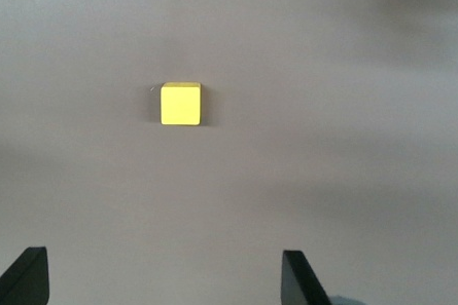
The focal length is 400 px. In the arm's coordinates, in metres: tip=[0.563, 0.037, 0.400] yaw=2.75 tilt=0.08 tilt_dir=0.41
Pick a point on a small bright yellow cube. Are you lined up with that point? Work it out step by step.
Small bright yellow cube: pixel (179, 98)
Spot straight below the gripper: (198, 114)
Gap right in the picture ≈ -0.025 m
Gap up in the picture ≈ 0.021 m
Picture right, in the arm's axes = (cos(yaw), sin(yaw)) = (cos(2.75), sin(2.75)) = (-0.924, 0.382)
Picture up, in the arm's axes = (-sin(yaw), cos(yaw)) = (-0.382, -0.924)
Move = gap right * picture right + gap up * picture up = -0.025 * (-0.924, 0.382) + 0.021 * (-0.382, -0.924) = (0.015, -0.029) m
Target = tip + move = (0.563, 0.037) + (0.015, -0.029) = (0.578, 0.008) m
Distance to move = sqrt(0.015^2 + (-0.029)^2) = 0.033 m
Lined up (within 0.02 m)? 0.033 >= 0.02, so no
